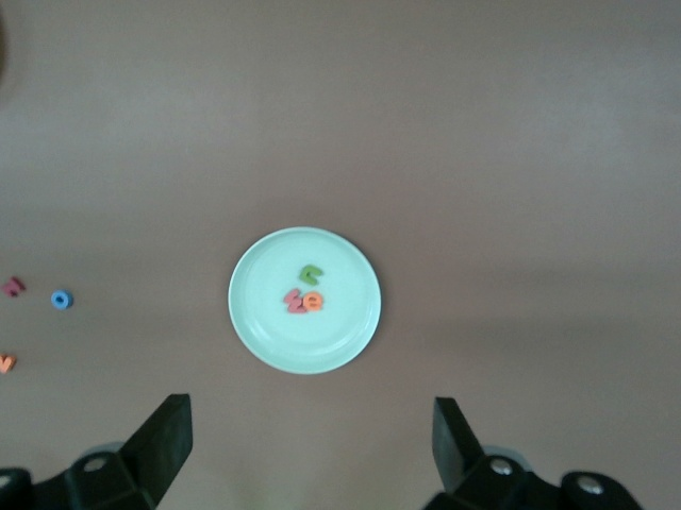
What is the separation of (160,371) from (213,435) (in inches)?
4.89

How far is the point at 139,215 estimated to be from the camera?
1.793ft

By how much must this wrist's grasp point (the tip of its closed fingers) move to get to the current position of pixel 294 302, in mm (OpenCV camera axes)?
(-55, 1, 389)

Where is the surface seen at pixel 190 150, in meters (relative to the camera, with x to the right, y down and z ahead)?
(-0.195, -0.137, 0.526)

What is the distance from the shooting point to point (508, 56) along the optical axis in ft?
1.596

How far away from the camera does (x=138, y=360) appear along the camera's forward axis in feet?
1.938

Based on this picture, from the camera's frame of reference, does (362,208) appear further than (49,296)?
No

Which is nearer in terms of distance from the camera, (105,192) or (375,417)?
(105,192)

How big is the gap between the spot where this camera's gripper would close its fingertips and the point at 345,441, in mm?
486

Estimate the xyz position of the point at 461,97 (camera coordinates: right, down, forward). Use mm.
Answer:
(143, -194, 498)

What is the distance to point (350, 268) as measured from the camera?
1.767 feet

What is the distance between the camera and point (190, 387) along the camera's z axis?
59.6 cm

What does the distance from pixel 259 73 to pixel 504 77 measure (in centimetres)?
29.8

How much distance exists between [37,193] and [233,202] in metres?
0.267

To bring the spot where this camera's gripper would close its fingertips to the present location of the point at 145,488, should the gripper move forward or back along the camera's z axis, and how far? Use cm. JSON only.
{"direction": "back", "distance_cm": 4.8}

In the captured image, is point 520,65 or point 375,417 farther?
point 375,417

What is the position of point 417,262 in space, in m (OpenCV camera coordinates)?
(0.098, 0.008, 0.542)

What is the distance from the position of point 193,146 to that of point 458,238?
361mm

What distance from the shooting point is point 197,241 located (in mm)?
550

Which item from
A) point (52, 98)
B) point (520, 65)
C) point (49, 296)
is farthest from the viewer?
point (49, 296)

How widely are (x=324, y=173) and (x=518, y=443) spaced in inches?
18.52

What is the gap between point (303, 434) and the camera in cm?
60.2

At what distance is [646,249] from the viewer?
52.4 centimetres

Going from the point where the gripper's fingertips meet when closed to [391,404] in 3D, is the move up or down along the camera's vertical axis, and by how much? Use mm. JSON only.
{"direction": "down", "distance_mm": 151}

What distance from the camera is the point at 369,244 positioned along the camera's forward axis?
54.0cm

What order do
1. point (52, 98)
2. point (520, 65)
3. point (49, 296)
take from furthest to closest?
point (49, 296), point (52, 98), point (520, 65)

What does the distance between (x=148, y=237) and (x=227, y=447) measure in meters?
0.331
